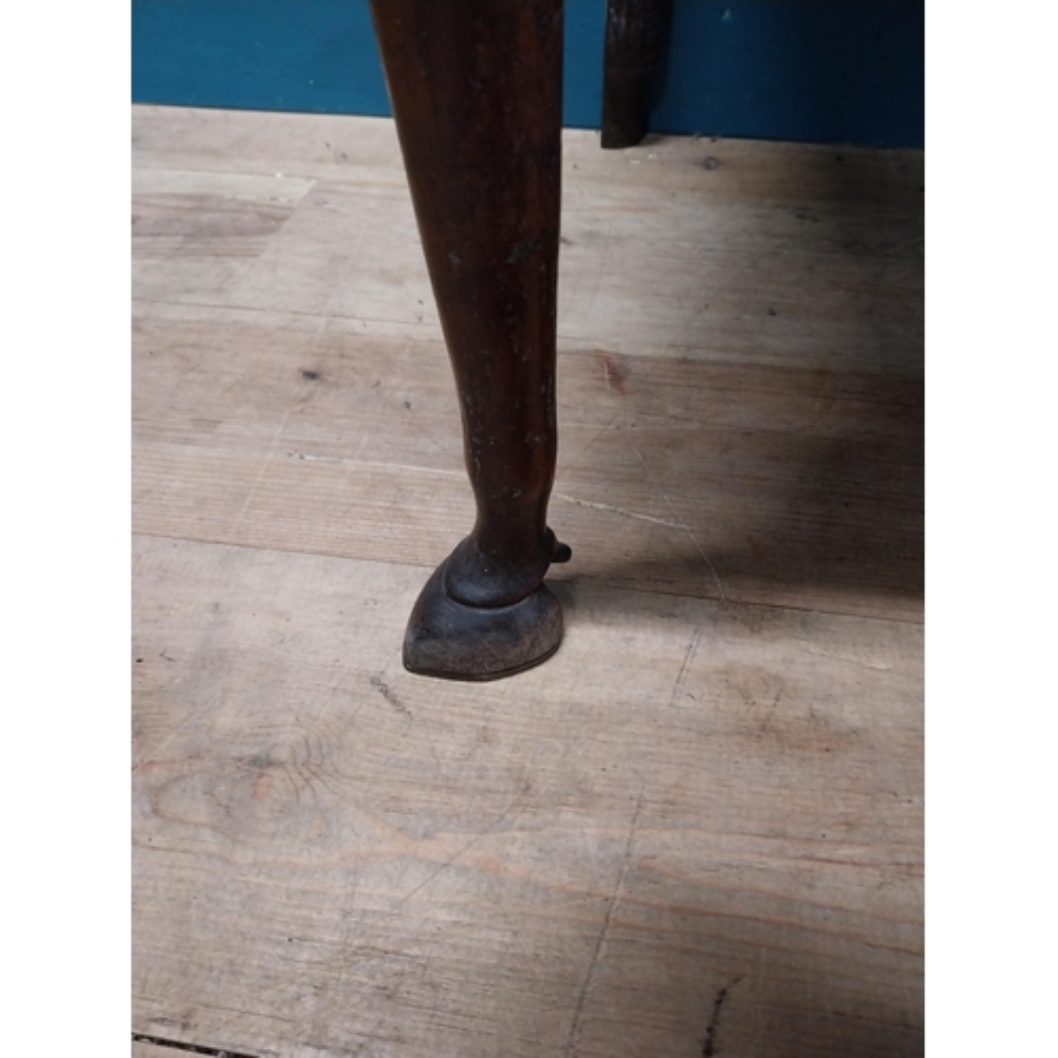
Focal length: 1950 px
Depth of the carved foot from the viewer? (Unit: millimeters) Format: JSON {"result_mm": 764}
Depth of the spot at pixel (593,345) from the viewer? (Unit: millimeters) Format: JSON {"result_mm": 948}
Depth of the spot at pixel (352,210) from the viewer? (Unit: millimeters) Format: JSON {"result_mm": 1073}
